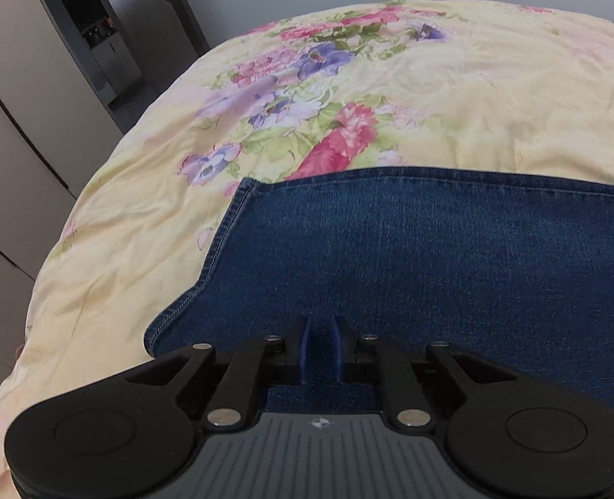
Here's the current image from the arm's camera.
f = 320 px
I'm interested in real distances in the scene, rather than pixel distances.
Operator: How long would a straight line from pixel (316, 264) to pixel (89, 326) be?
Robot: The real-world distance between pixel (316, 264) and pixel (89, 326) is approximately 20.6 centimeters.
Operator: Between pixel (108, 179) and pixel (519, 16), what's the distance?
Robot: A string stretched from pixel (108, 179) to pixel (519, 16) would measure 76.4 centimeters.
Operator: Compute the depth of pixel (108, 179) in camera coordinates.
Robot: Pixel (108, 179) has a depth from the camera of 34.7 centimeters.
Operator: what is distance of pixel (128, 395) to the camera
Robot: From the viewpoint of this photo, pixel (128, 395) is 6.2 centimeters away.
Operator: depth of pixel (519, 16)
Robot: Seen from the camera, pixel (519, 16) lies at a depth of 40.1 centimeters.
